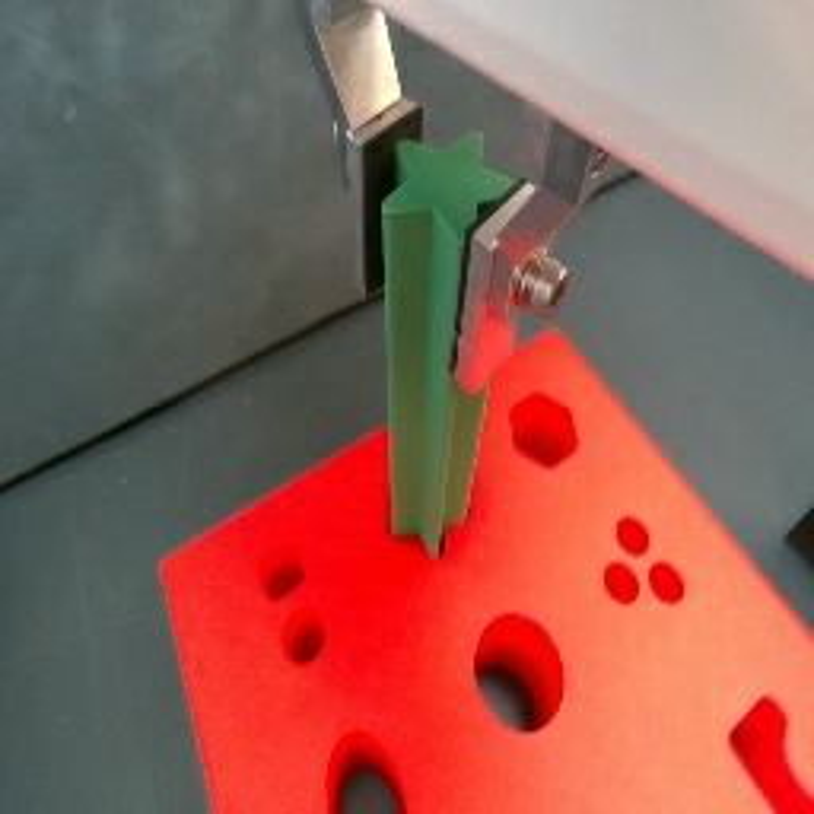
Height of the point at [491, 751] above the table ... 0.05 metres.
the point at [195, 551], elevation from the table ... 0.05 metres.
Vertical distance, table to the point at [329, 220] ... 0.04 metres.
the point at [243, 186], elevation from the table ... 0.07 metres.
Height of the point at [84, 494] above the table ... 0.00 metres.
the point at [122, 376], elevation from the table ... 0.02 metres.
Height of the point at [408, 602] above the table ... 0.05 metres.
